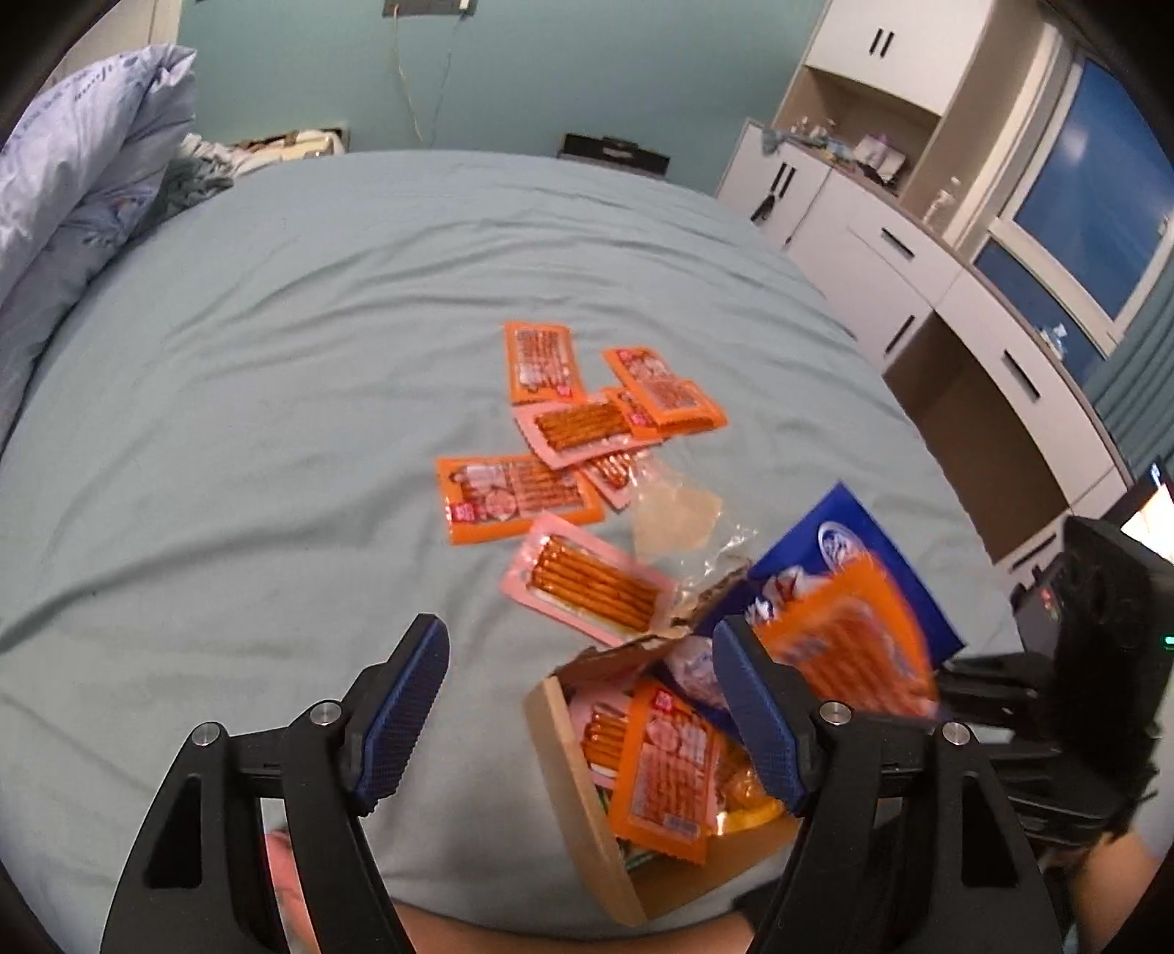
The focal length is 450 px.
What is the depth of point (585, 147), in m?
1.345
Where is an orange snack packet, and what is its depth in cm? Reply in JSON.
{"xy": [495, 498], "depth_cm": 30.5}
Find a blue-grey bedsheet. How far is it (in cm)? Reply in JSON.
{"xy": [221, 518], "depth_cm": 23.6}
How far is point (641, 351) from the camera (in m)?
0.440
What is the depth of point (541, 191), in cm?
65.1
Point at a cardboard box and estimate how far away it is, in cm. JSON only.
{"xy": [658, 886], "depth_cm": 16.2}
